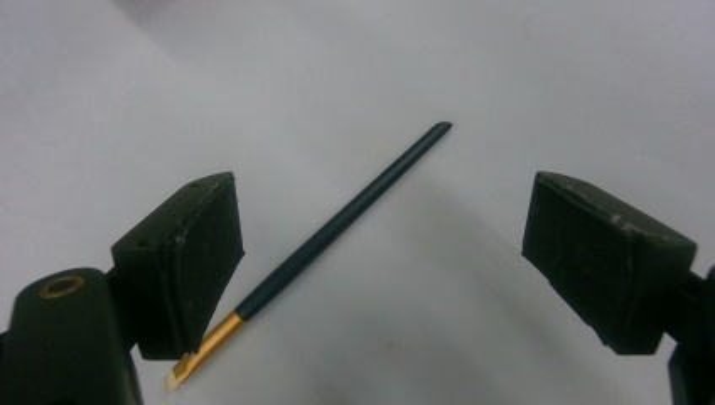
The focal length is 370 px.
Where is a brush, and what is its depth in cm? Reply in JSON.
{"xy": [338, 228], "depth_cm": 14.4}
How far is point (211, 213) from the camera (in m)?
0.084
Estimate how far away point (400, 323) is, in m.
0.139
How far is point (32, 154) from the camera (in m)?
0.170
